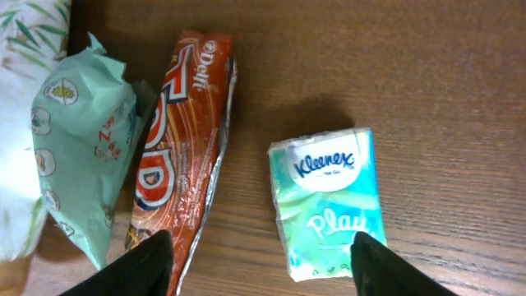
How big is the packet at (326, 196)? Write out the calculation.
Actual span ≈ 7.2 cm
Edge pixels: (318, 134), (337, 276)
Span in pixels = √((337 − 318)² + (276 − 134)²) = 143 px
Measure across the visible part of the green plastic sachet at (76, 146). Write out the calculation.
Actual span ≈ 5.2 cm
Edge pixels: (32, 134), (130, 161)
Span in pixels = √((130 − 32)² + (161 − 134)²) = 102 px
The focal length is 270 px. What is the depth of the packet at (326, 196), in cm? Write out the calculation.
Depth = focal length × actual span / span in pixels = 270 × 7.2 / 143 = 13.6 cm
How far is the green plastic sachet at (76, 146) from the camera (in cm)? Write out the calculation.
Depth = focal length × actual span / span in pixels = 270 × 5.2 / 102 = 13.8 cm
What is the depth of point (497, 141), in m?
0.14
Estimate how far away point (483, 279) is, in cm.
14.9
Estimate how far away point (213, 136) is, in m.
0.15
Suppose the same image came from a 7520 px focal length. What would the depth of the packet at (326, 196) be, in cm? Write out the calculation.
Depth = focal length × actual span / span in pixels = 7520 × 7.2 / 143 = 378.6 cm
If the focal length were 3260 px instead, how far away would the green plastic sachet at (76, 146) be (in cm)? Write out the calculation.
Depth = focal length × actual span / span in pixels = 3260 × 5.2 / 102 = 166.2 cm
